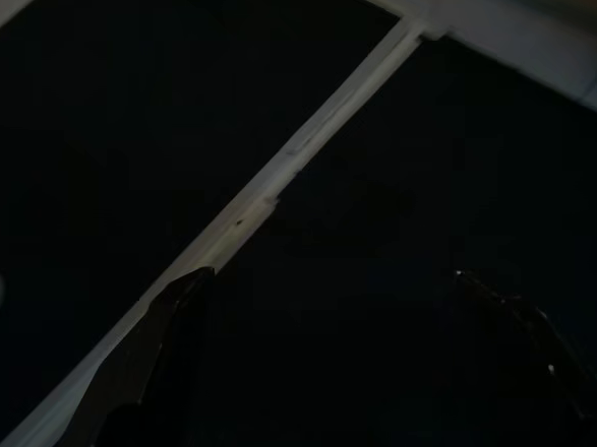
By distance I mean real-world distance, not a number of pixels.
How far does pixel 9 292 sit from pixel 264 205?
29.7 cm

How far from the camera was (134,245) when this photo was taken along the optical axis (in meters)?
0.455

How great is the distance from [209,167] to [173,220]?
0.073 m

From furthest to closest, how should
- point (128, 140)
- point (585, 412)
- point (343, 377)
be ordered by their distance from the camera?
point (128, 140) → point (343, 377) → point (585, 412)

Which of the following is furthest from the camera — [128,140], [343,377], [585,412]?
[128,140]

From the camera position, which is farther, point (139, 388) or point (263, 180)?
point (263, 180)

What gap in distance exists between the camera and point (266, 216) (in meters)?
0.440

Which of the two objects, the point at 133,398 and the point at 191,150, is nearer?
the point at 133,398

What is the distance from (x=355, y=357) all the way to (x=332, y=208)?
14.9 centimetres

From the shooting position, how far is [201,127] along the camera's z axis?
0.494 metres

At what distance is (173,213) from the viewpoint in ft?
1.508

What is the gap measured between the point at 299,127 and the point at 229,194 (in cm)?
11.0

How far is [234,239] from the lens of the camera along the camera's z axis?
1.434ft

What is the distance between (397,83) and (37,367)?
0.489m

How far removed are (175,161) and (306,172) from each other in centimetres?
15.6

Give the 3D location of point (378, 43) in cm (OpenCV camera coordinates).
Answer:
(9.6, -21.7, 49.3)

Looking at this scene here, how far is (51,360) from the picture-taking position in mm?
425

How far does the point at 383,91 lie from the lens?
0.471 metres

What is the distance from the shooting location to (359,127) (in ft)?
1.513

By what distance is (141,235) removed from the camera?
0.458 m

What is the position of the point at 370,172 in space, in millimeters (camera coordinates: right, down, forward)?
(77, -55, 441)

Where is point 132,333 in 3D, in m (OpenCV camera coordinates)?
(-0.031, 0.021, 0.078)

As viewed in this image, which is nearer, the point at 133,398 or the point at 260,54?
the point at 133,398
